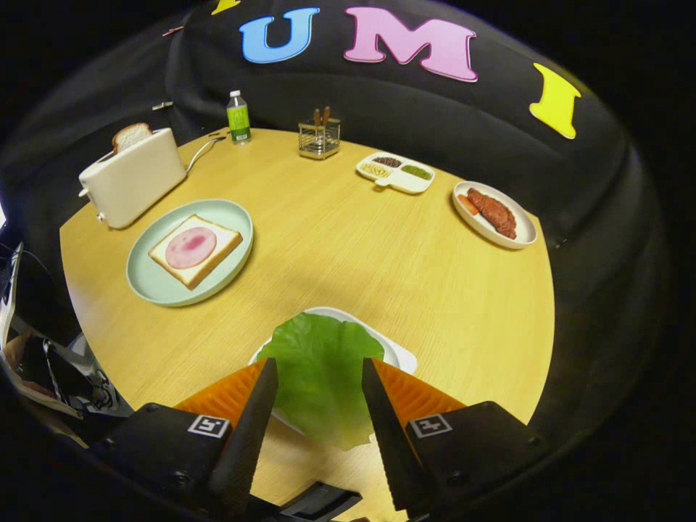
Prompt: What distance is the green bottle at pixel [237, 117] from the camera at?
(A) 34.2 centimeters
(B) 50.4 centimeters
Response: (B)

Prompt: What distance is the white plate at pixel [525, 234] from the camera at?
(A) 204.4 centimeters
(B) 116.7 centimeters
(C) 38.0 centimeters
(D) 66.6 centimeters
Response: (C)

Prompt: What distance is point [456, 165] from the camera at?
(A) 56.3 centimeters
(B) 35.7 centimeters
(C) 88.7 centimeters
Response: (A)

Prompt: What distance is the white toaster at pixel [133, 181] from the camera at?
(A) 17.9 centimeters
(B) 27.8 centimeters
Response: (B)

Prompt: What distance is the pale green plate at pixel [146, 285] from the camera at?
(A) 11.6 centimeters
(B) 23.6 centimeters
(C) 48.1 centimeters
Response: (B)

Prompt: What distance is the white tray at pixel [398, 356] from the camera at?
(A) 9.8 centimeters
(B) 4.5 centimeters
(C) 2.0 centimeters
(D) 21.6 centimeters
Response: (D)

